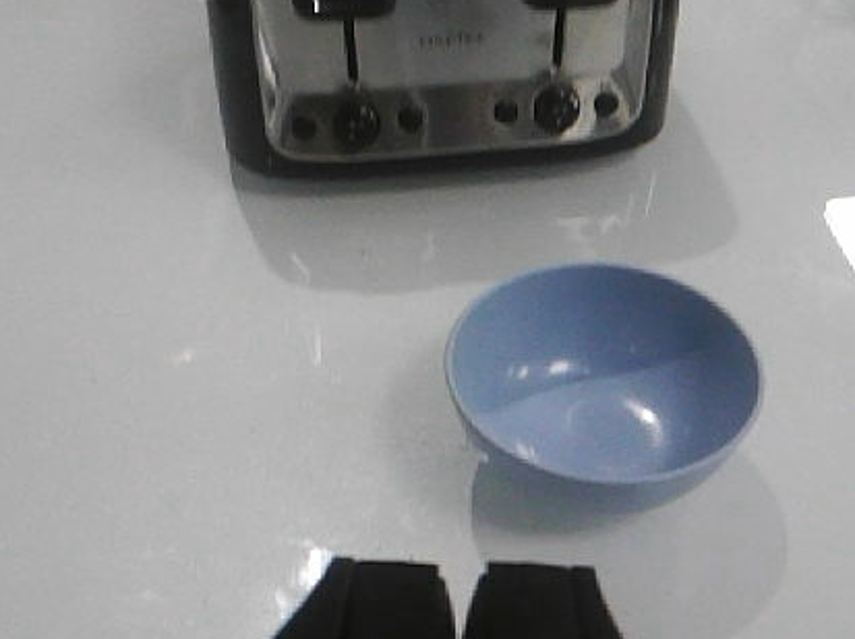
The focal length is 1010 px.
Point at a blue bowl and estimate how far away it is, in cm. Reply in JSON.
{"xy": [597, 377], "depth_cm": 47.6}
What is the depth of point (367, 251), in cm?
55.8
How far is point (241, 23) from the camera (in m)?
0.525
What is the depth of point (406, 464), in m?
0.455
